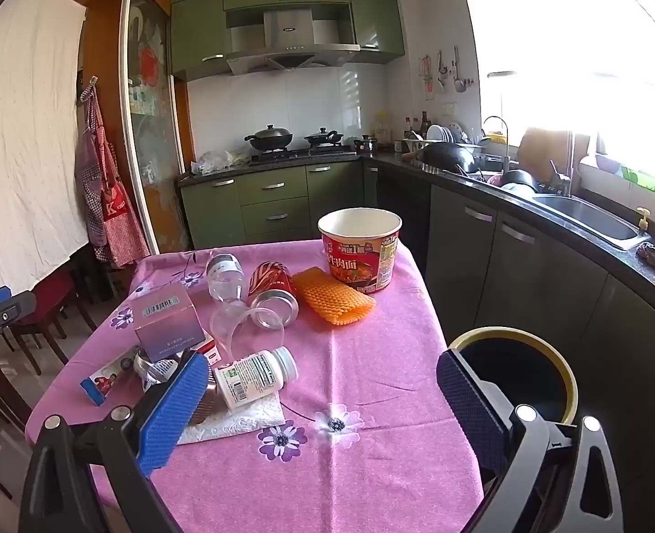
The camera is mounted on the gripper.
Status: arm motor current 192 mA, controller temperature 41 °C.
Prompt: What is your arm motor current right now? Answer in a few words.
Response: 192 mA

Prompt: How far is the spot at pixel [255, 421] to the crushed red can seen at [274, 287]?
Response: About 7.0 inches.

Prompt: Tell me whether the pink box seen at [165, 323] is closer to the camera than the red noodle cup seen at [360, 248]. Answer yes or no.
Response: Yes.

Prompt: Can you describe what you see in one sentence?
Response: I see a kitchen with green cabinets and a table covered in a pink flowered cloth, with a pile of items such as bottles, a can and boxes on it, and a gripper in the foreground.

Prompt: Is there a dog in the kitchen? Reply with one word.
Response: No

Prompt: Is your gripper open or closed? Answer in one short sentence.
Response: My gripper is open.

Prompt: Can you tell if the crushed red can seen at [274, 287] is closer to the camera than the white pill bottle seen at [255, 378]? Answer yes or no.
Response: No.

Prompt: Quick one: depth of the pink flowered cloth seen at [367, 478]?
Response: About 7.3 inches.

